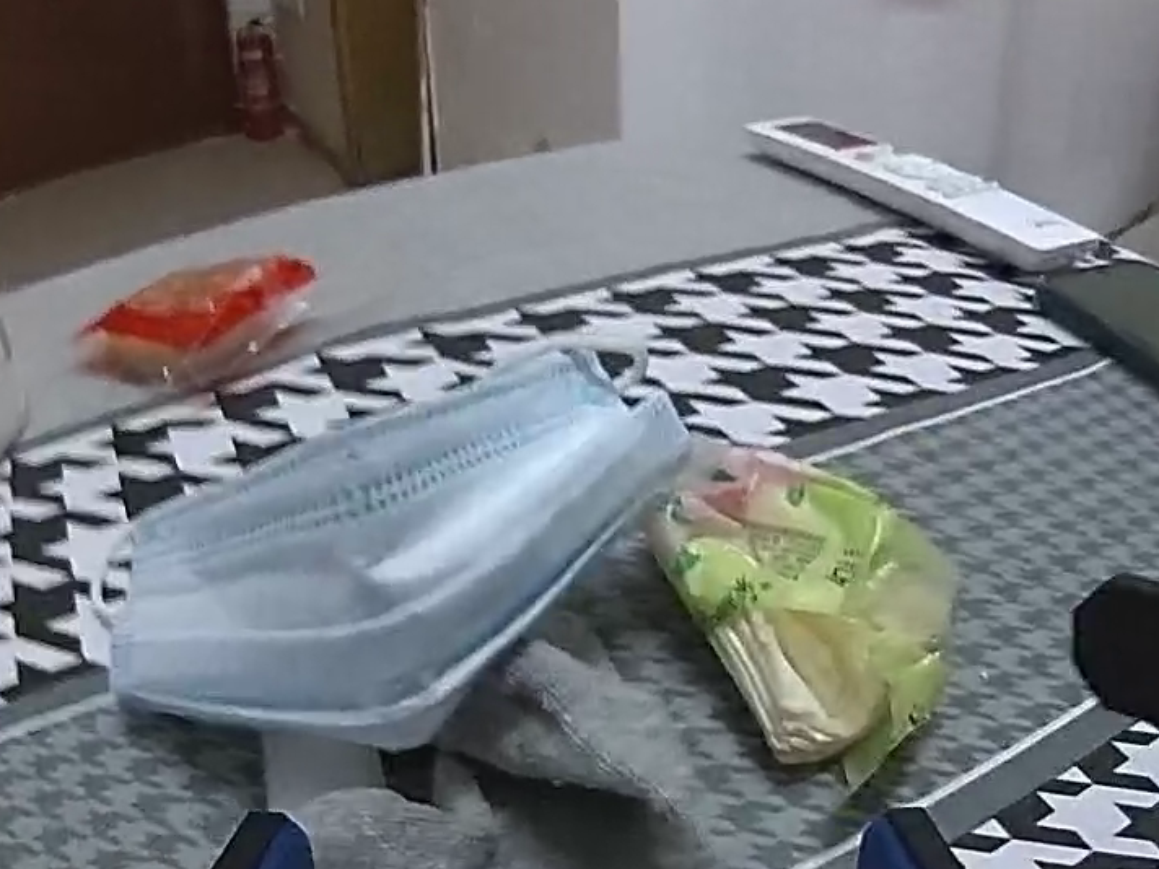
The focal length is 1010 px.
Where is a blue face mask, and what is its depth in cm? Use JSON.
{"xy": [334, 593], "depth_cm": 15.2}
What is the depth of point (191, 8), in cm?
304.0
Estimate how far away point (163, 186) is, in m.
2.93
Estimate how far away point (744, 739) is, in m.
0.20
